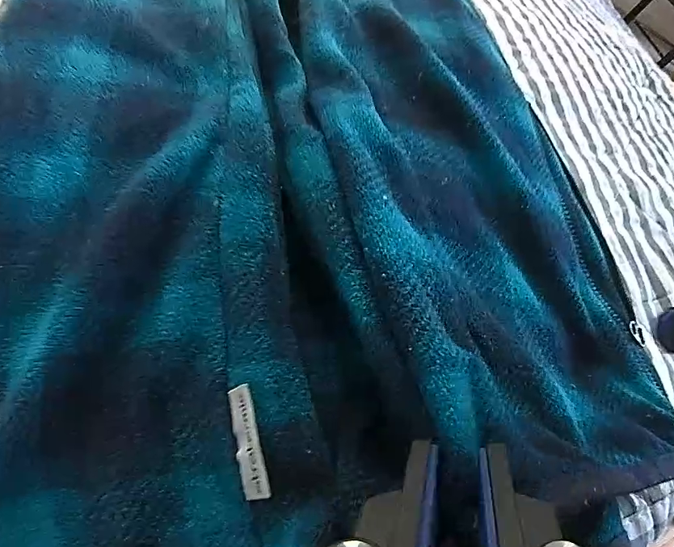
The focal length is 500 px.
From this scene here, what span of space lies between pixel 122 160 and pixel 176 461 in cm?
9.9

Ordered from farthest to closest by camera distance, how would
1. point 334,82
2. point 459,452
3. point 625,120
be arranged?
point 625,120 > point 334,82 > point 459,452

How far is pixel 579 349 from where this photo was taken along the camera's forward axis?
0.172 metres

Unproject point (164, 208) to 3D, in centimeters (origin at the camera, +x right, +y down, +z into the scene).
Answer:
(-5.6, -2.2, 15.4)

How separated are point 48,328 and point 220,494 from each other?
0.068m

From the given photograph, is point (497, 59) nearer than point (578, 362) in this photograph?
No

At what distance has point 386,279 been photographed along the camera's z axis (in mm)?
150

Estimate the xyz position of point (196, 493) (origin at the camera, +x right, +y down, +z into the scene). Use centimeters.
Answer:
(-4.1, 5.7, 12.3)

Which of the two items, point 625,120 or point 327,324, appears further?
point 625,120

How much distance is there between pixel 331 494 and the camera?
12.8 cm

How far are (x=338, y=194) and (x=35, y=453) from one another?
0.124 metres

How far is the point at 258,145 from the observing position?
17.3 centimetres

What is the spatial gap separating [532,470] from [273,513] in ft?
0.252

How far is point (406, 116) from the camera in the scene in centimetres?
19.8

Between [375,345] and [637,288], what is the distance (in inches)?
8.41

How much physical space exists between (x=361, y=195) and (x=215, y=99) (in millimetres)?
72

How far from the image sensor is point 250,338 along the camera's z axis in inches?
5.61

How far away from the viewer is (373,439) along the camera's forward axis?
0.461ft

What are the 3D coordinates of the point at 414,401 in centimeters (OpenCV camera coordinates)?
(2.1, 3.6, 13.7)

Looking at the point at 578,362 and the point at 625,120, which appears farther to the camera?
the point at 625,120

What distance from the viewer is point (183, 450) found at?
127 mm

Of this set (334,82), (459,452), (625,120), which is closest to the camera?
(459,452)

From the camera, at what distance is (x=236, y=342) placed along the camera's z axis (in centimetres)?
14.1
